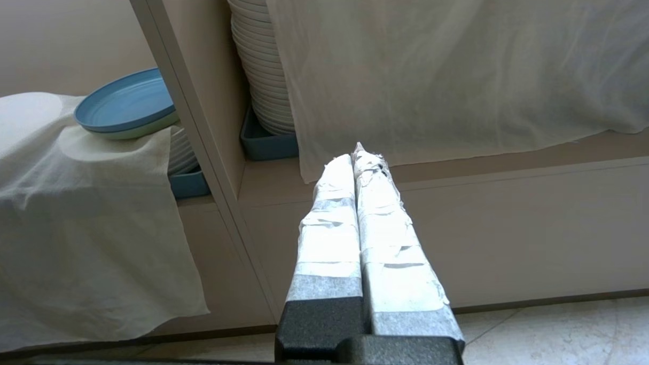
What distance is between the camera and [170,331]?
716mm

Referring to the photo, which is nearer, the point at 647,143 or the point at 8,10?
the point at 647,143

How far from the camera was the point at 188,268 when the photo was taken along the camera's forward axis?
54.7cm

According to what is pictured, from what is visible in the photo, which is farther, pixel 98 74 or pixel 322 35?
pixel 98 74

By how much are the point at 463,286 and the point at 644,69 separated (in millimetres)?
429

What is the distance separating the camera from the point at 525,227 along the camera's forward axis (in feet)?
1.741

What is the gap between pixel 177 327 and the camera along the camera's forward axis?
70.5 centimetres

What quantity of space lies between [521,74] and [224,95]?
40.3 centimetres

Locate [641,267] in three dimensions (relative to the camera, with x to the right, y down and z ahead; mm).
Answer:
(579, 155, 615)

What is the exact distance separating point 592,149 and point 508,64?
0.179 m

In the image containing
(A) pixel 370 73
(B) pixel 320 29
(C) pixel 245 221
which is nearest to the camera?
(B) pixel 320 29

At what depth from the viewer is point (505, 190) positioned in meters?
0.480

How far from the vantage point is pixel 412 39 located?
0.435m

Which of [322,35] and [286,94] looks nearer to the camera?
[322,35]

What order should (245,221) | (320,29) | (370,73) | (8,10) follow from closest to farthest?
(320,29)
(370,73)
(245,221)
(8,10)

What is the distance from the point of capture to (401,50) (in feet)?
1.451

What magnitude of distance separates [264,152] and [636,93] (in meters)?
0.549

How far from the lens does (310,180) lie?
491 mm

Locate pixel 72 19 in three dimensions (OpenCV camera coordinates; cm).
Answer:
(-46.7, -30.3, 62.7)

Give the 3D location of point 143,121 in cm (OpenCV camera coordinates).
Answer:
(-25.0, -8.4, 46.9)

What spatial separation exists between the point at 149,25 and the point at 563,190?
56.4cm

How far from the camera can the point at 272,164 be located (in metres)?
0.530

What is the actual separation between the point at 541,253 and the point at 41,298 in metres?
0.822
